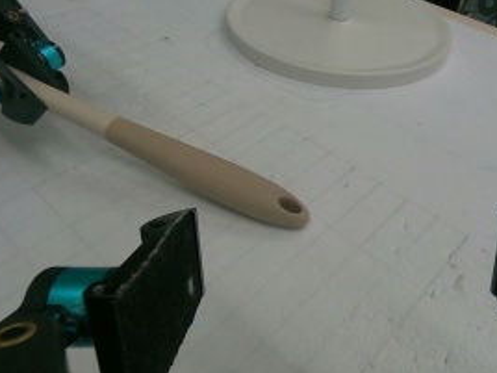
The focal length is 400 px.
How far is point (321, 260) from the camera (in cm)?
20.3
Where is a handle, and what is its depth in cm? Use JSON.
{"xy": [225, 182], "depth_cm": 20.9}
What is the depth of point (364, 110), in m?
0.293
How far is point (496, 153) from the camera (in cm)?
27.1
